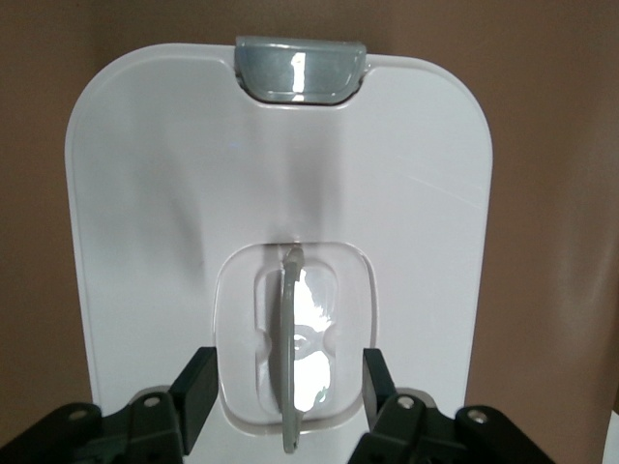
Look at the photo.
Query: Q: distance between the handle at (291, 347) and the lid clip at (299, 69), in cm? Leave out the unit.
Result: 15.0
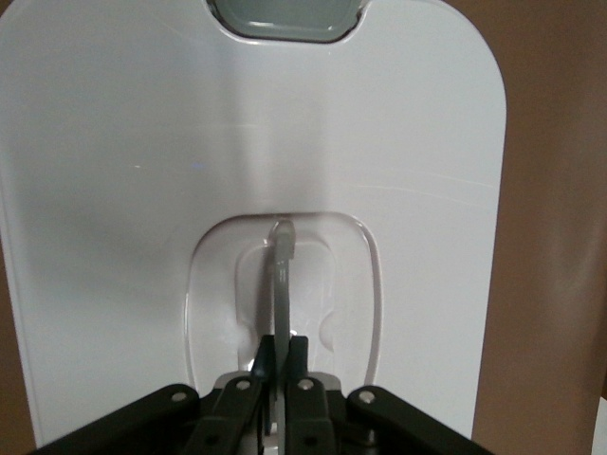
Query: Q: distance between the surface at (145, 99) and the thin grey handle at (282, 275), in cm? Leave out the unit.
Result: 9.3
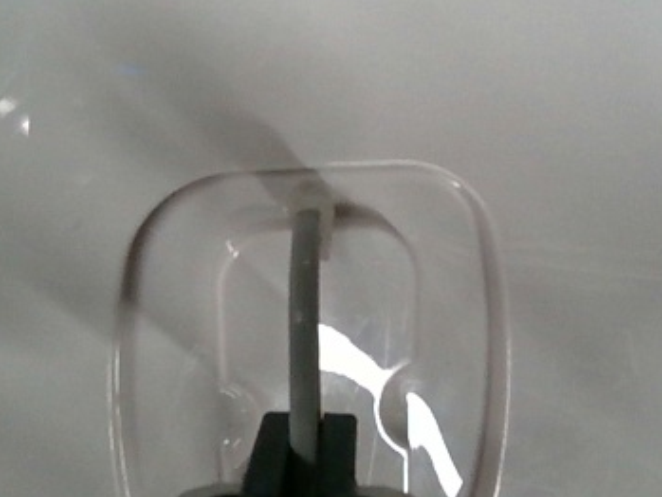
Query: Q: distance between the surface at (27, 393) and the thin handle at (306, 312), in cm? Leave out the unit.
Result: 8.7
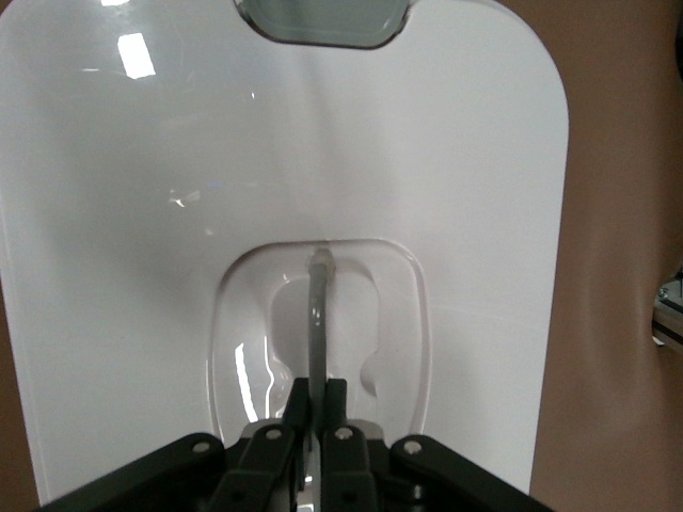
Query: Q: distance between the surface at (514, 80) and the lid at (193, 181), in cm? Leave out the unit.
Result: 14.0
